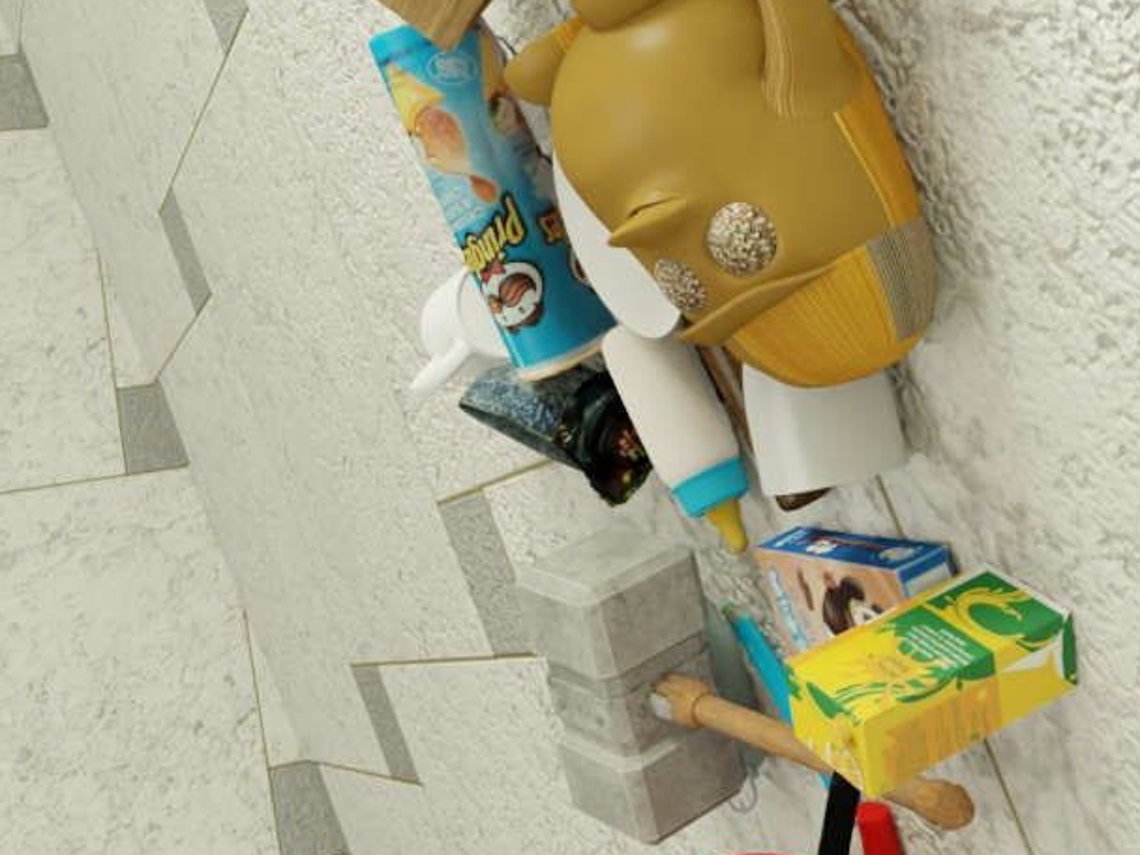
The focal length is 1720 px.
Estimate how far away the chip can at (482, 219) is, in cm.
105.2
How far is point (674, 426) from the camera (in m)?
0.963
